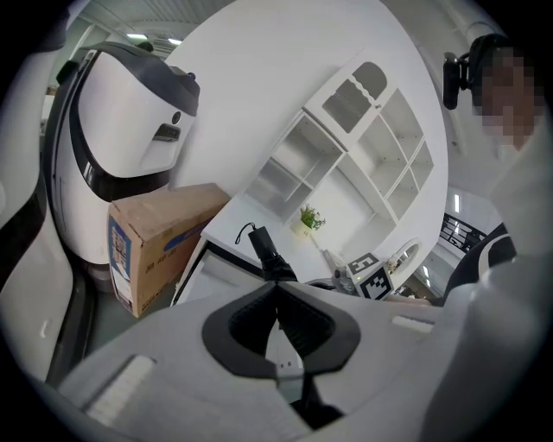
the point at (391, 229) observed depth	0.81 metres.
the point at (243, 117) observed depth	0.67 metres.
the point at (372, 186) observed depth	0.66 metres.
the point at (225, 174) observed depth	0.79 metres.
